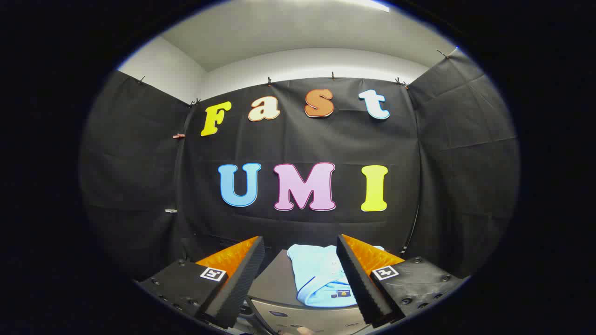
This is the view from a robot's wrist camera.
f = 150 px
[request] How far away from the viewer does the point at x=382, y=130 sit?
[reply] Roughly 85.7 cm
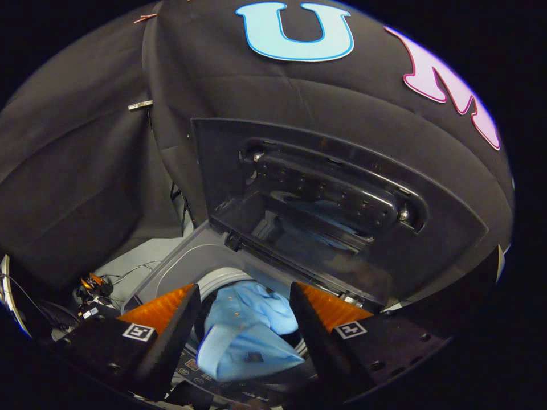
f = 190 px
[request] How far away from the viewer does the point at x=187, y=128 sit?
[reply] Roughly 66.8 cm
